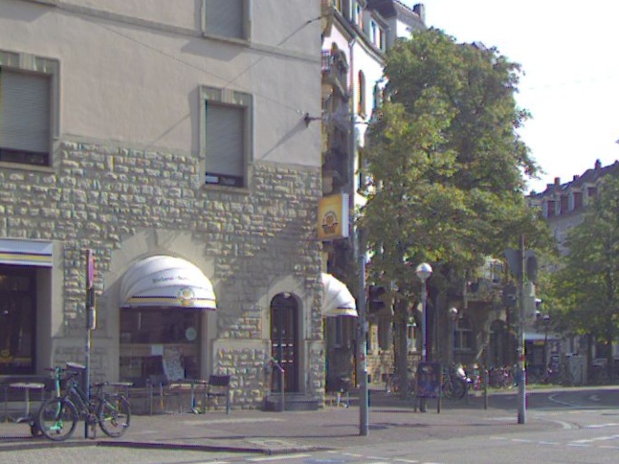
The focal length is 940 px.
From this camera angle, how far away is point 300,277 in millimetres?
23700

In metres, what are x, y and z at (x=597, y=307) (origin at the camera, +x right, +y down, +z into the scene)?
(16.15, 4.22, 54.76)

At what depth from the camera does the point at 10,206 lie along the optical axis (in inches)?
760

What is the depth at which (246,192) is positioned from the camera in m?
22.9

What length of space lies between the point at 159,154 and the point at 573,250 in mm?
40953

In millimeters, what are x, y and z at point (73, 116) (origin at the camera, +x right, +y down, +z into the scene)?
(-5175, -2413, 20421)

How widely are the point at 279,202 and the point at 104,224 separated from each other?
189 inches

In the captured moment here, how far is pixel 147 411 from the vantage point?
19025mm

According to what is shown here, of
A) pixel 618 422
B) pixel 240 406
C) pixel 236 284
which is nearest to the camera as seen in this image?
pixel 618 422

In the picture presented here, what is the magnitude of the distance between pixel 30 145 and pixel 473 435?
1090cm

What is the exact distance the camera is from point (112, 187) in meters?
20.8

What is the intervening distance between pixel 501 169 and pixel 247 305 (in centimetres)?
1873

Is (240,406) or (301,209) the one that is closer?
(240,406)

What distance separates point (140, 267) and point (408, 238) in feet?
47.4

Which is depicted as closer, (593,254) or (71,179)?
(71,179)

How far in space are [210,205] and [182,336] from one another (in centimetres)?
304

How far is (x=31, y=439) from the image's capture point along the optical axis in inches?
588

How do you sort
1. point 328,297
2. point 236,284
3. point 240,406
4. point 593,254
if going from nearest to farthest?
point 240,406 → point 236,284 → point 328,297 → point 593,254

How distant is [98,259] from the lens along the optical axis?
20418 mm

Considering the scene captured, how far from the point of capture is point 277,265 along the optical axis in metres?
23.3

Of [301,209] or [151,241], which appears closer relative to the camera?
[151,241]

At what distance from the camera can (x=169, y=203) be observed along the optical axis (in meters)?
21.6

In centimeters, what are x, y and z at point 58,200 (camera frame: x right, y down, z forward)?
(-540, -66, 1996)
